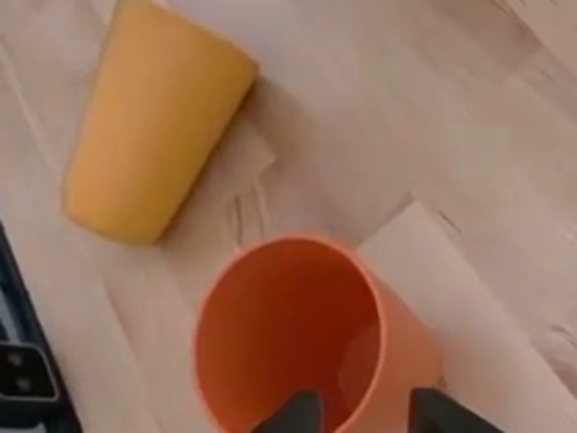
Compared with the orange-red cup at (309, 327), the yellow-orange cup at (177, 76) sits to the left in the photo.
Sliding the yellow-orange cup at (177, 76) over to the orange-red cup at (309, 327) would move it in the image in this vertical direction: down.
